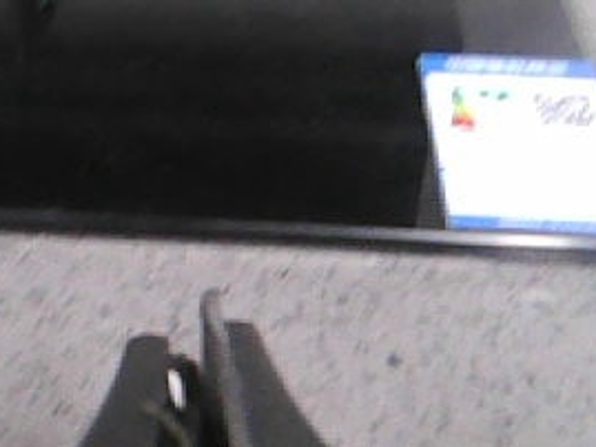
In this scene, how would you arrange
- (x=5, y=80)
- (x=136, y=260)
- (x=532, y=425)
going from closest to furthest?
(x=532, y=425)
(x=136, y=260)
(x=5, y=80)

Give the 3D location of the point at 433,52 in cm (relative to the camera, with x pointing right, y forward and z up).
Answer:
(3.6, 29.7, 4.6)

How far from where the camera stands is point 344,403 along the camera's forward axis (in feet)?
0.717

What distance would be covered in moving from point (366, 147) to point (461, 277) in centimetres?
4.1

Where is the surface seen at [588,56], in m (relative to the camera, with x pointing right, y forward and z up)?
(0.077, 0.300, 0.045)

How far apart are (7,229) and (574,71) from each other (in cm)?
15.2

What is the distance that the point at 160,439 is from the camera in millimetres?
91

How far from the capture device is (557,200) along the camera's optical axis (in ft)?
0.841

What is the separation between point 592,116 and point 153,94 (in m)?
0.109

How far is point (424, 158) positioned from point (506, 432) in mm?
73

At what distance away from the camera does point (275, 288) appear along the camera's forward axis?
239 mm

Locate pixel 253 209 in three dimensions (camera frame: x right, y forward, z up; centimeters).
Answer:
(-1.0, 24.9, 0.3)

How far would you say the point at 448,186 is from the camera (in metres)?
0.257

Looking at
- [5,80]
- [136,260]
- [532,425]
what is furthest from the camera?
[5,80]

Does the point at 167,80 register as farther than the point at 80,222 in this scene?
Yes

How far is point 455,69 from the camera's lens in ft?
0.955

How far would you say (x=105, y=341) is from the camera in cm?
22.4

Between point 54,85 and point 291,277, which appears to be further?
point 54,85

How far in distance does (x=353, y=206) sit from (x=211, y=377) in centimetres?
15.2

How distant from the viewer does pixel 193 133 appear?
0.265 meters

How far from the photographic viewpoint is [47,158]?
256 millimetres

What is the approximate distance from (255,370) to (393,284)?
142 millimetres

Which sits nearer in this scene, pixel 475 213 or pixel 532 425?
pixel 532 425
